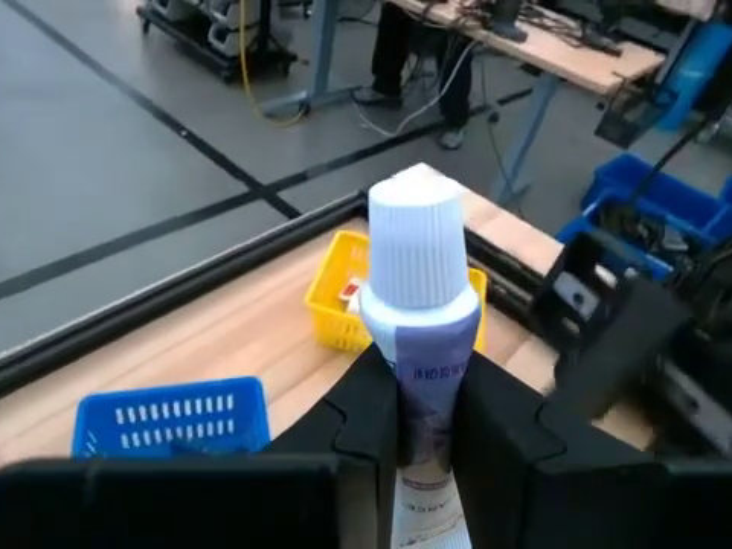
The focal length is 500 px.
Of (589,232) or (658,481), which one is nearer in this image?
(658,481)

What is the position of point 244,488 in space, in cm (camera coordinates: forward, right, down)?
(3.5, -0.9, 1.5)

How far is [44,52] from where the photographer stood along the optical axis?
2.649 meters

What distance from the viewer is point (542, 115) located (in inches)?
83.67

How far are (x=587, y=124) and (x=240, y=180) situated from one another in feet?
8.133

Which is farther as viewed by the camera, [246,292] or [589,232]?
[246,292]

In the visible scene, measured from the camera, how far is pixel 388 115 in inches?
114.84

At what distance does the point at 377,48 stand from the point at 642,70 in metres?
1.506

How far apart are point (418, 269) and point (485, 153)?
2.894 m

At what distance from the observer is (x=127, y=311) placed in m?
0.419

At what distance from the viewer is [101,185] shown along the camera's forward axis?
6.323 ft

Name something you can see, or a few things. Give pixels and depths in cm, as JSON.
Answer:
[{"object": "small white tube", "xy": [417, 311], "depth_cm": 8.0}, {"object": "ribbed white cap", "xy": [415, 229], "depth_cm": 7.7}]

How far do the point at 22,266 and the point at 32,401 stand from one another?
1453mm

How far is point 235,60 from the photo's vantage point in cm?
278.8

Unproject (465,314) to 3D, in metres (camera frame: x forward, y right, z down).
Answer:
(0.080, 0.016, 0.007)

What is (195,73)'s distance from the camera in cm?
282.6

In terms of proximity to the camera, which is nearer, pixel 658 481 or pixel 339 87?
pixel 658 481

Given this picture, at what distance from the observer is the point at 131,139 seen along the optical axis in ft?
7.253
